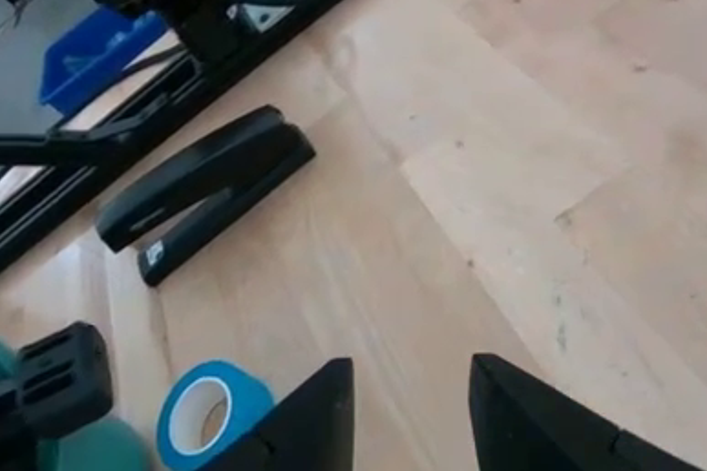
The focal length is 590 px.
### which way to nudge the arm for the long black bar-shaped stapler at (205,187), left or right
left

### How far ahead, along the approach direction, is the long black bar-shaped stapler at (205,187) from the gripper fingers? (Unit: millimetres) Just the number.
296

